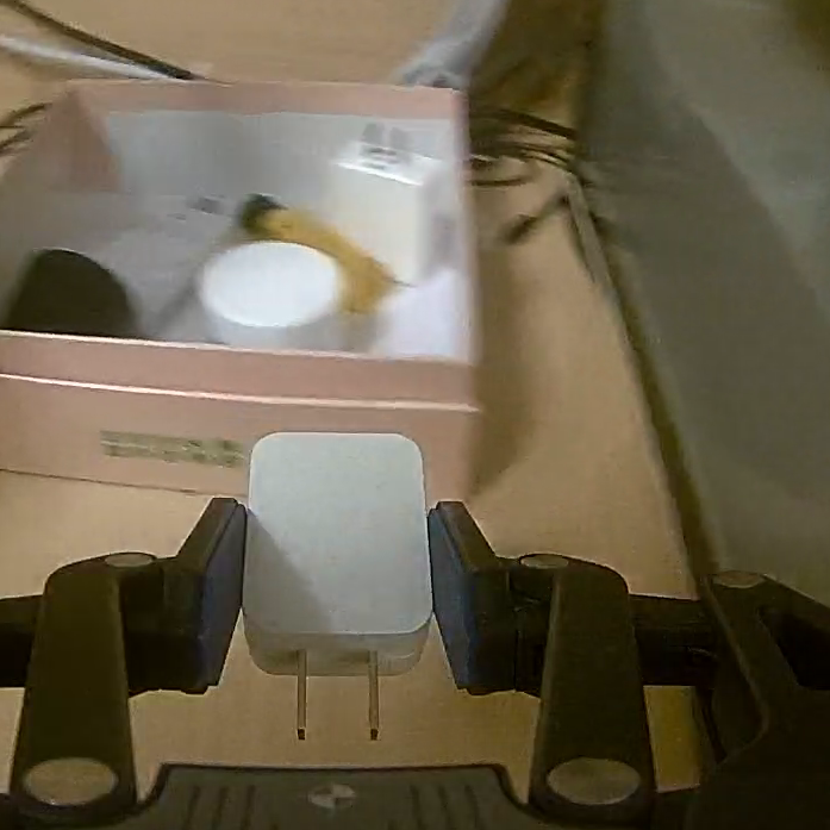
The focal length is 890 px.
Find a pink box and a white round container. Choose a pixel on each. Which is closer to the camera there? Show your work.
Pink box: at (176, 412), depth: about 28.8 cm
White round container: at (262, 294), depth: about 33.1 cm
Depths: 28.8 < 33.1
Closer: pink box
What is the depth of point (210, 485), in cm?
30.7
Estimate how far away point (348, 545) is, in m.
0.122
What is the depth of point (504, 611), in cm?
9.1
